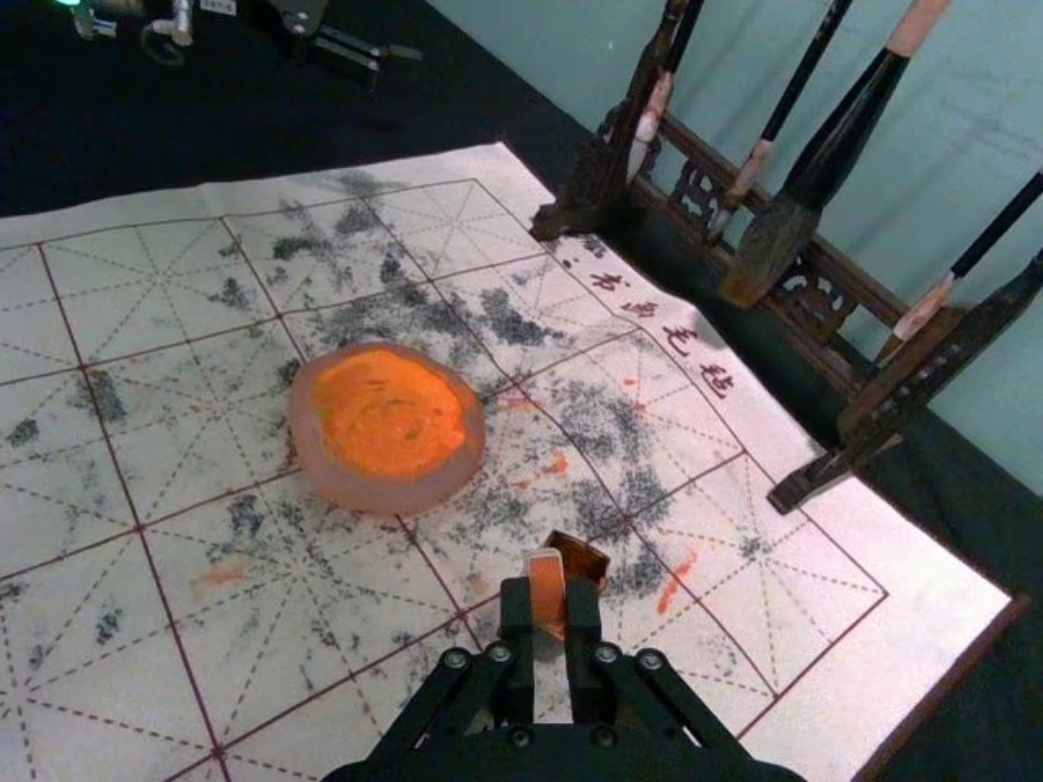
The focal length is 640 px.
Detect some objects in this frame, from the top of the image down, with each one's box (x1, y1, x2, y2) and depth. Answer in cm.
calligraphy brush: [719, 0, 948, 308], 32.4 cm
calligraphy brush: [707, 0, 852, 246], 34.5 cm
calligraphy brush: [626, 0, 704, 184], 40.3 cm
wooden brush rack: [531, 0, 1040, 513], 35.7 cm
white calligraphy grid sheet: [0, 147, 916, 780], 24.9 cm
calligraphy brush: [875, 169, 1043, 365], 29.1 cm
round paint dish: [288, 342, 486, 513], 31.2 cm

